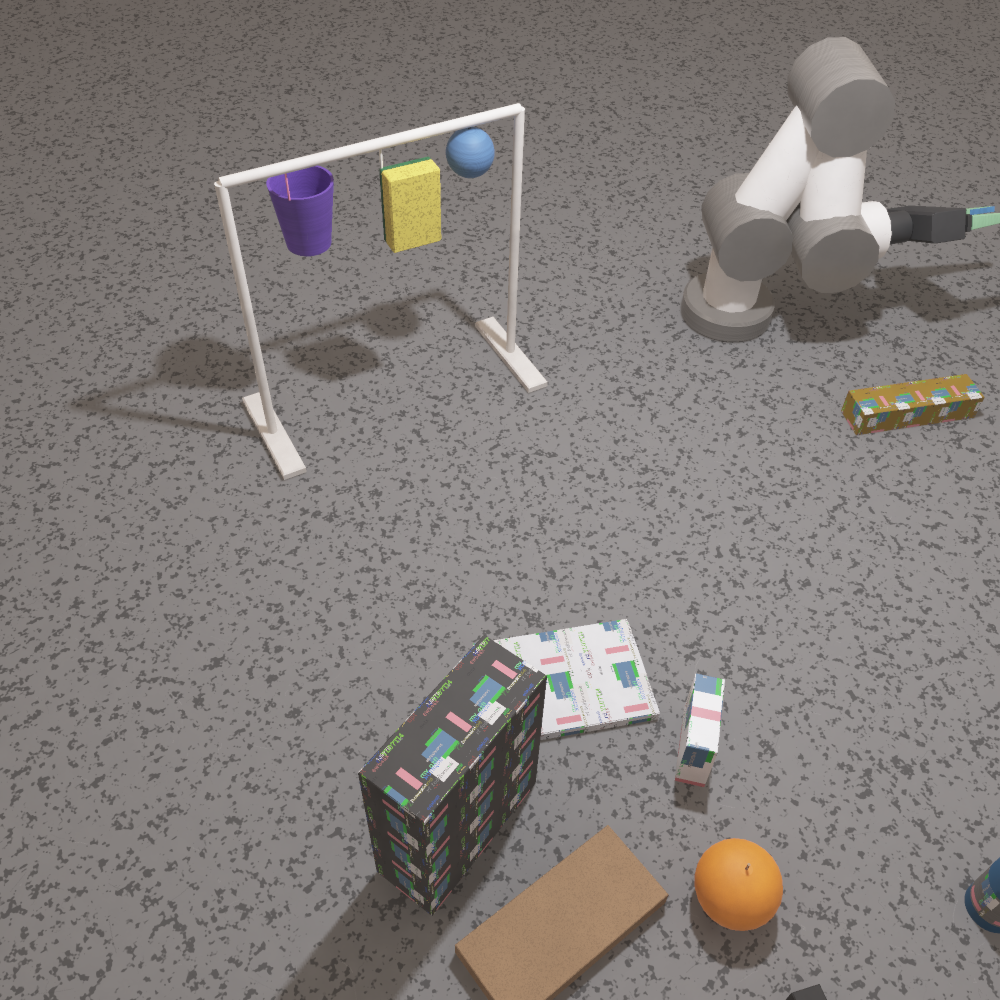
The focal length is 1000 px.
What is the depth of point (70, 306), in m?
1.490
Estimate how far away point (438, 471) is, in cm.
128.6
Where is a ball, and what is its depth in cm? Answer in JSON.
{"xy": [470, 152], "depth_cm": 113.4}
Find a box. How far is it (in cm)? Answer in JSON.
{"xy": [700, 730], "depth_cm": 96.8}
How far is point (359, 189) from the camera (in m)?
1.712
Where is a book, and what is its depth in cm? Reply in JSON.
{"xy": [588, 677], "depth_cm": 107.6}
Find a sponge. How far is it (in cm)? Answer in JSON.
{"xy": [411, 204], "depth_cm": 113.7}
